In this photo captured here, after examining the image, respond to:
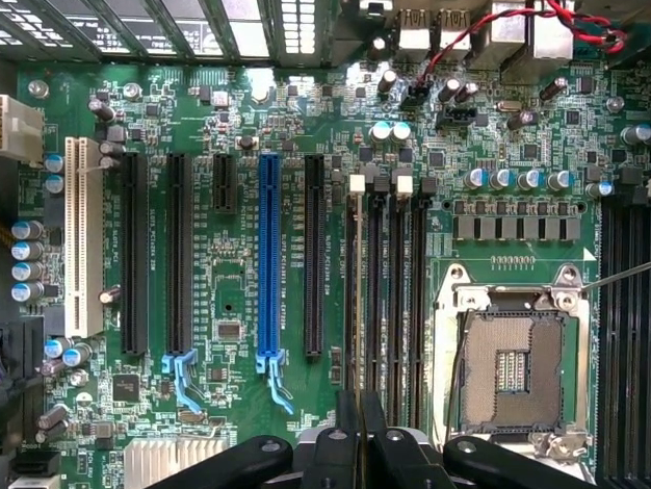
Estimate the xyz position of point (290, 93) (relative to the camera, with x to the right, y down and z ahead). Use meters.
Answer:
(-0.016, -0.071, 0.192)

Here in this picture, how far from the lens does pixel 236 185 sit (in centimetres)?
19.1

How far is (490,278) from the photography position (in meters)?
0.196

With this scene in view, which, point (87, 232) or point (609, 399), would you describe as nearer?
point (87, 232)

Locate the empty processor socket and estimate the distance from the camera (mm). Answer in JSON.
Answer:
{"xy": [513, 371], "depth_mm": 195}

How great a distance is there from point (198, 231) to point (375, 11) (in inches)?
4.83

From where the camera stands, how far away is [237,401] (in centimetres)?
19.1

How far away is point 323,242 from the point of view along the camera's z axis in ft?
0.627

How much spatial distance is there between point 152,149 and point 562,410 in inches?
9.14

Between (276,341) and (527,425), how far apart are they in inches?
5.04

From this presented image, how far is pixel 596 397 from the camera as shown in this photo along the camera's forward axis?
0.198 m

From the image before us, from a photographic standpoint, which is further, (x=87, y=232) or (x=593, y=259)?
(x=593, y=259)

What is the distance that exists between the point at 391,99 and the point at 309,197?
0.061 m

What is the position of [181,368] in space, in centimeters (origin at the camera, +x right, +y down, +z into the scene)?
(-6.3, 5.4, 17.8)

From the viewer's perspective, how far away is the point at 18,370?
0.560ft

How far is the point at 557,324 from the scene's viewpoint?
0.643ft

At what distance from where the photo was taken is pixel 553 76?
0.196 m

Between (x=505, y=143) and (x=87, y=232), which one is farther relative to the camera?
(x=505, y=143)
